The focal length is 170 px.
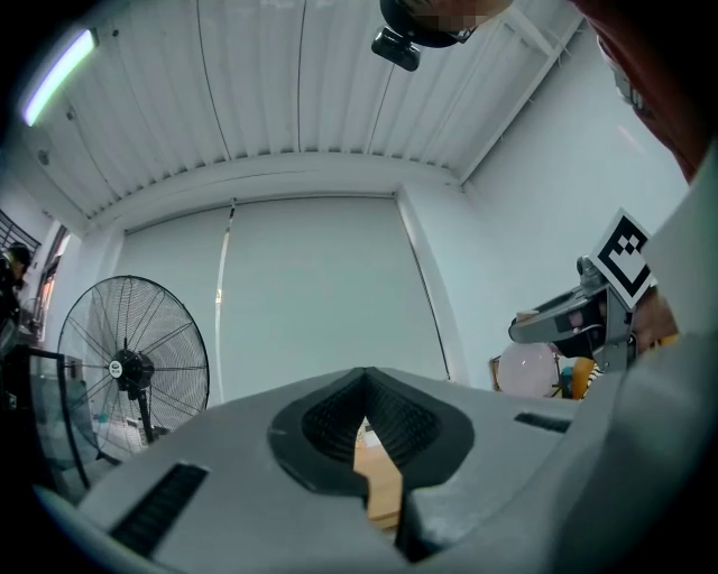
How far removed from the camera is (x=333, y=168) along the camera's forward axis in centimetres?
149.5

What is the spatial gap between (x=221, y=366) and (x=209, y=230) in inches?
49.74

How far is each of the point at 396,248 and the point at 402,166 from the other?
1.02 m

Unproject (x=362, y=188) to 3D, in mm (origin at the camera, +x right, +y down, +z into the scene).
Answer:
(42, -1082, 1746)

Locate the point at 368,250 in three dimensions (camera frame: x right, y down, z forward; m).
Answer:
(0.086, -0.318, 1.528)

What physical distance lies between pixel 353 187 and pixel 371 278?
1074 mm

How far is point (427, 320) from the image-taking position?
4.556 ft

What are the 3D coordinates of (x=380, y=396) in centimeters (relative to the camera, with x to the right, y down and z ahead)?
(1.3, 6.5, 8.8)

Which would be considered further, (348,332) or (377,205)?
(377,205)

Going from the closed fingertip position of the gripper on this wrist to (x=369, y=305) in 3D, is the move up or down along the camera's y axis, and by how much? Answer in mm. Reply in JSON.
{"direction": "down", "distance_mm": 110}

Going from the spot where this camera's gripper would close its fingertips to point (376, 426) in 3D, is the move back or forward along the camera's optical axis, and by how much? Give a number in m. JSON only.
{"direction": "back", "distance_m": 0.021}

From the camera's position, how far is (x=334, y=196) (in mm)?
1713

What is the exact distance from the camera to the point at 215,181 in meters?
1.22

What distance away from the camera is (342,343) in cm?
118.8

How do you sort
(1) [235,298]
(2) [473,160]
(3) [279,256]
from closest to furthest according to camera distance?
(1) [235,298], (3) [279,256], (2) [473,160]

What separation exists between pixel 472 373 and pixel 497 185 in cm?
215.8

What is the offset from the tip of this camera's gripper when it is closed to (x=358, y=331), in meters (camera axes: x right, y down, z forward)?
(-0.013, 0.295, 1.134)

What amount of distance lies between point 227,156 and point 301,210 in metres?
1.03

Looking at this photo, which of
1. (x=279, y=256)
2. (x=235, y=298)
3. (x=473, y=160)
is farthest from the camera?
(x=473, y=160)

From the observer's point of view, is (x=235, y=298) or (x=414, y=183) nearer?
(x=235, y=298)

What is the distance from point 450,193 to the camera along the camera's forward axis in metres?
1.87

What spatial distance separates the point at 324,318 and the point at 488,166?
8.755ft

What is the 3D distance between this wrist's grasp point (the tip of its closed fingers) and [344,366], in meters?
1.16

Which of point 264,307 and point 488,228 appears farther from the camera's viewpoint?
point 488,228

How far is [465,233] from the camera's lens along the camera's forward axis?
63.52 inches

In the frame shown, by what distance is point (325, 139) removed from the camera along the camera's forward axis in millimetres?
1391

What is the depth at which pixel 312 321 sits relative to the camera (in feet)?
3.95
